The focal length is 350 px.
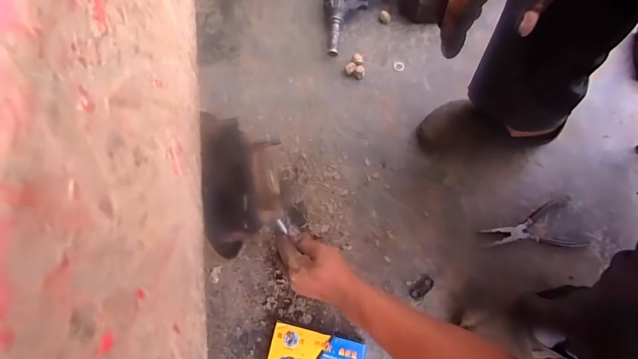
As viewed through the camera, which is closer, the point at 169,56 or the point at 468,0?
the point at 169,56

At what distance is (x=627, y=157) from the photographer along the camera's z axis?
2.185 feet

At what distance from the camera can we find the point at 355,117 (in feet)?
2.327

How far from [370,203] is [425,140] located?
16.5cm

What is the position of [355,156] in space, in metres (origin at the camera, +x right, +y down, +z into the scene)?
(0.073, -0.045, 0.692)

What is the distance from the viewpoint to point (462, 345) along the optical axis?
39.5cm

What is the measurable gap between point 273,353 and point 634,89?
855 mm

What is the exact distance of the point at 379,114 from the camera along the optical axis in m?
0.708

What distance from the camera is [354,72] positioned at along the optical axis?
0.736 m

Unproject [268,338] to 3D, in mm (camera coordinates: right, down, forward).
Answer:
(-89, 278, 611)

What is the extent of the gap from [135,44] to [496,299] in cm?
66.0

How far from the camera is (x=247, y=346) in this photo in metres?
0.609

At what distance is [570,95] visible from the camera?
20.49 inches

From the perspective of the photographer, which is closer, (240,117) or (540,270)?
(540,270)

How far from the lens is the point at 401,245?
25.18 inches

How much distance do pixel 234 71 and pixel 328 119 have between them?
0.775 ft

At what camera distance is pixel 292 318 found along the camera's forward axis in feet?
2.001

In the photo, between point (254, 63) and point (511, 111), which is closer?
point (511, 111)

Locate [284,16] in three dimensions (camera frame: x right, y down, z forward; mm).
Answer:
(-77, -362, 773)

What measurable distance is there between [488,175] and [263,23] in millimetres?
573

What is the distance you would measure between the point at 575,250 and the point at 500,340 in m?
0.219

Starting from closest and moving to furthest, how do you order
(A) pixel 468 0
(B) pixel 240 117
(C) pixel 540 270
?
1. (A) pixel 468 0
2. (C) pixel 540 270
3. (B) pixel 240 117

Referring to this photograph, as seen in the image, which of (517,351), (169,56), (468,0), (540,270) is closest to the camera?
(169,56)
